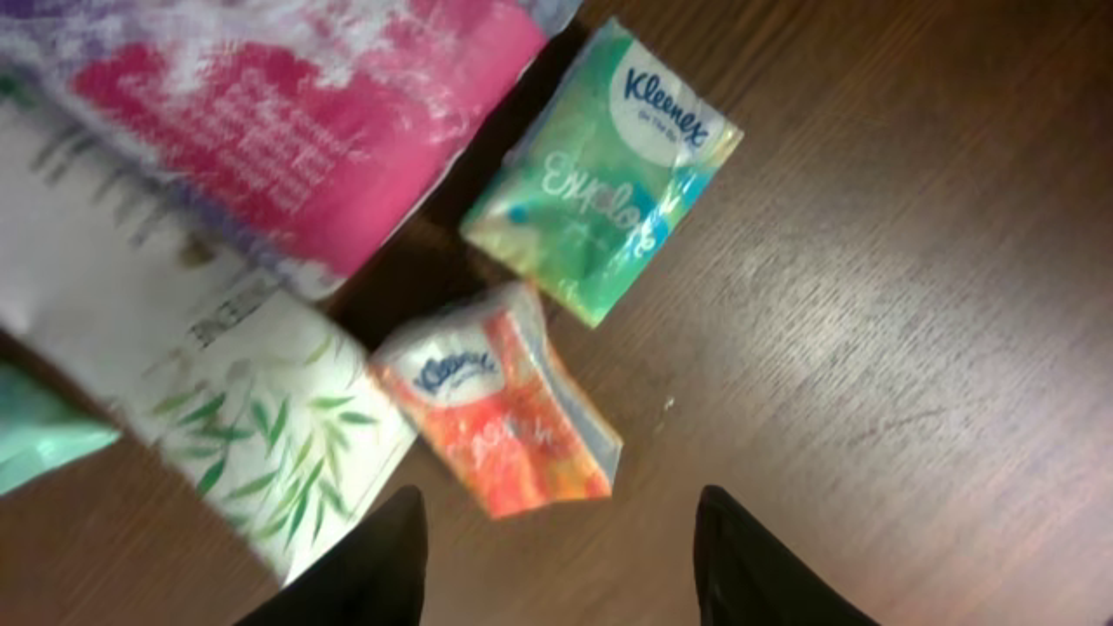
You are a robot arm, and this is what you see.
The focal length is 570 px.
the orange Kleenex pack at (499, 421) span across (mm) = 51
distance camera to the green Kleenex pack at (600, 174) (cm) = 15.4
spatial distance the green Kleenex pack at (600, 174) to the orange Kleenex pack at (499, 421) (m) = 0.081
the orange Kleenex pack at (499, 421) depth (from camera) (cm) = 17.7
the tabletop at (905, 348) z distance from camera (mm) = 235
